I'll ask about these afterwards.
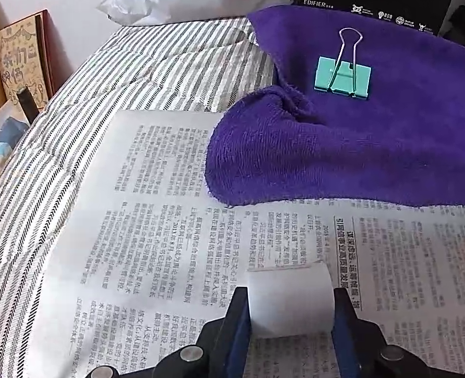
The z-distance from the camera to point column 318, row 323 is 9.6 cm.
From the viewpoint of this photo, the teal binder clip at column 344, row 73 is 20.6 cm away.
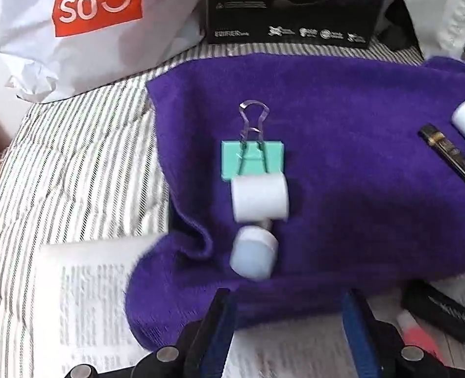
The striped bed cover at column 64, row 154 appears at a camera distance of 25.0 cm.
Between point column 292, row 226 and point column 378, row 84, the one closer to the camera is point column 292, row 226.
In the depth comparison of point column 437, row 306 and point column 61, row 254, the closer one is point column 437, row 306.
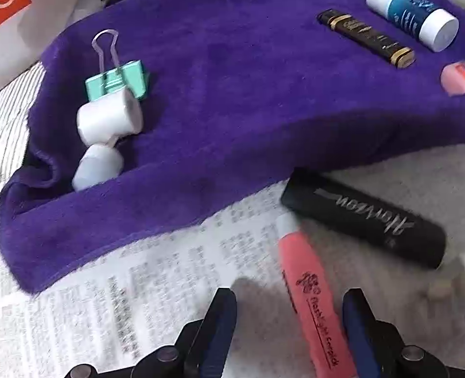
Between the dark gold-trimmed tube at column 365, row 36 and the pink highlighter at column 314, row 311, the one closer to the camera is the pink highlighter.
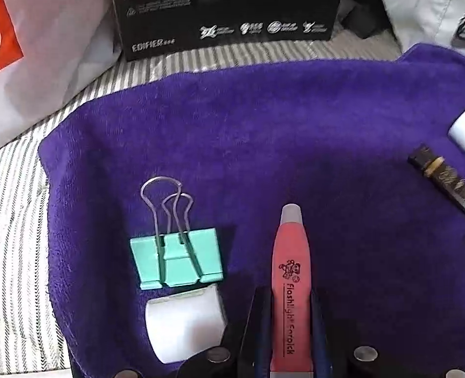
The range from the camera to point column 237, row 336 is 8.9 cm.
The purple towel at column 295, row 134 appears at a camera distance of 19.4 cm.
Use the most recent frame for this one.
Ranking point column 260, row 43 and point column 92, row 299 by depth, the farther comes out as point column 260, row 43.
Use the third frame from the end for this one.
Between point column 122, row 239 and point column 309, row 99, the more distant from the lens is point column 309, row 99.
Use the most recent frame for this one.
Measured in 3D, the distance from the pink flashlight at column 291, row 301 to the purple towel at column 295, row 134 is 11.7 cm.
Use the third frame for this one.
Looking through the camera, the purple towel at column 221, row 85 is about 18.3 cm away.
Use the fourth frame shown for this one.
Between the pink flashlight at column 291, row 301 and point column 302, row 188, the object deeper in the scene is point column 302, row 188.
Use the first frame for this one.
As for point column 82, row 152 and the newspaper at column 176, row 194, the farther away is point column 82, row 152.
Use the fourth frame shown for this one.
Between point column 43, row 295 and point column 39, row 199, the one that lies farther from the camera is point column 39, row 199.
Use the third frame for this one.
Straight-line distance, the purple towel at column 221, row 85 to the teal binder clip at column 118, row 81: 7.0 cm.
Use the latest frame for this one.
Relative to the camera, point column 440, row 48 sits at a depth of 20.7 cm.
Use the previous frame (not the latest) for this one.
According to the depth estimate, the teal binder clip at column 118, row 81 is 18.3 cm from the camera.
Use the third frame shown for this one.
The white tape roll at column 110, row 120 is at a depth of 15.6 cm.
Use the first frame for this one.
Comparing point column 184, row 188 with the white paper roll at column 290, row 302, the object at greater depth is point column 184, row 188.
